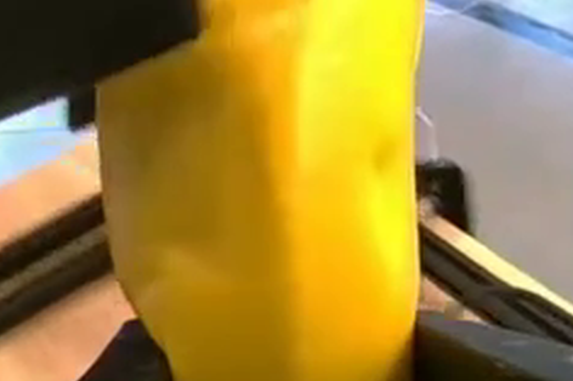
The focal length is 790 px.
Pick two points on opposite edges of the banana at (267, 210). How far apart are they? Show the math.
Physical size ≈ 3.8 cm
Edges: (107, 207), (415, 214)
Size in the image = √((415 - 107)² + (214 - 207)²) = 308 px
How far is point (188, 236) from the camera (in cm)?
9.2
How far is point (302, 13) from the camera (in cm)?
8.5
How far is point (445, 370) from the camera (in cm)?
8.5
